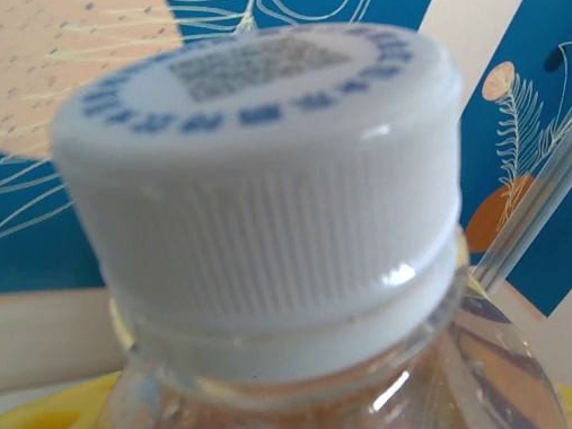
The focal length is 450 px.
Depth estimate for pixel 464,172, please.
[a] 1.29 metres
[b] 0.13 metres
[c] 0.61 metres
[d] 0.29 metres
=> c
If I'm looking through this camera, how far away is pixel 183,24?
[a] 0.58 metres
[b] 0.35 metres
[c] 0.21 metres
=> b
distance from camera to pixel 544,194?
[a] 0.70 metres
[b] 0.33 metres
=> a
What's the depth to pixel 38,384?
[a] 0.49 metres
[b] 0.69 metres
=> a
